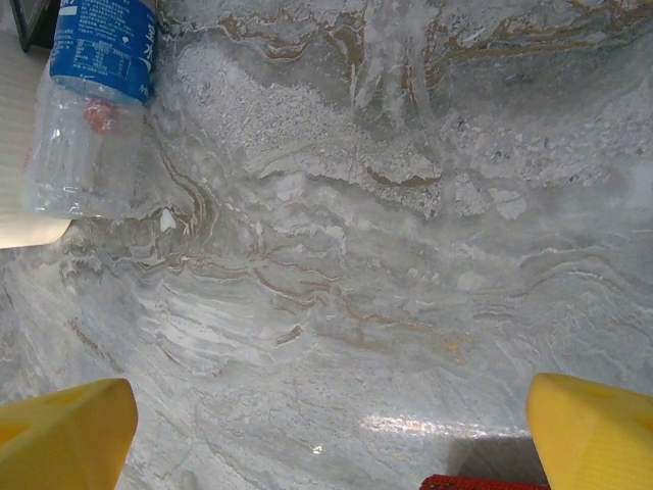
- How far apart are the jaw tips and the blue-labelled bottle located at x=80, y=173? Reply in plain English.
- roughly 32.1cm
